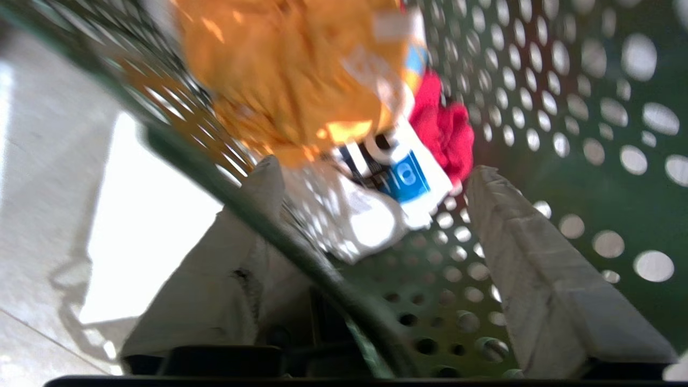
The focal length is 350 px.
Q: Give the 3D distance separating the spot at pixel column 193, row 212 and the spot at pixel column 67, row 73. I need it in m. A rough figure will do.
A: About 0.21 metres, straight-line.
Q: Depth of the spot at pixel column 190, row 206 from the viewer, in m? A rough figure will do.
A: I'd say 0.46 metres.
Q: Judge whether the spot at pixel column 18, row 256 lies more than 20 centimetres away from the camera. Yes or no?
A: Yes.
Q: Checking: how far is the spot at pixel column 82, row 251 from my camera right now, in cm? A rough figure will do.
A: 45 centimetres, roughly.
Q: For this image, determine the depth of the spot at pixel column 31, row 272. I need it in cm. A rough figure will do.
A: Somewhere near 44 centimetres.
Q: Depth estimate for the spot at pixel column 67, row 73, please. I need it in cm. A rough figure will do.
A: About 38 centimetres from the camera.
